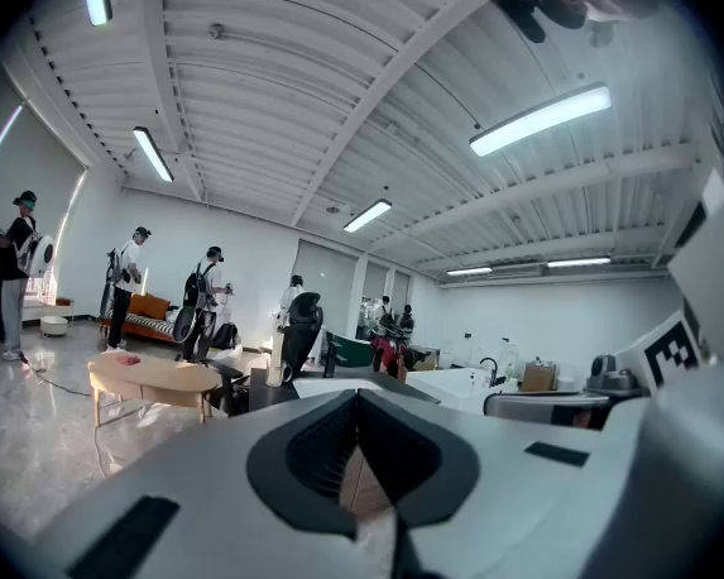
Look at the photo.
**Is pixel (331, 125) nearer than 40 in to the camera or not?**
No

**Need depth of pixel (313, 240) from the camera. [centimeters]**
Around 416.8 cm

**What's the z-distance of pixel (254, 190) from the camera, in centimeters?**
Around 285.0 cm

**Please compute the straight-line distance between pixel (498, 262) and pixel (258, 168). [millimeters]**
Around 5274 mm

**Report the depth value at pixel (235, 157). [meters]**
Around 2.039 m

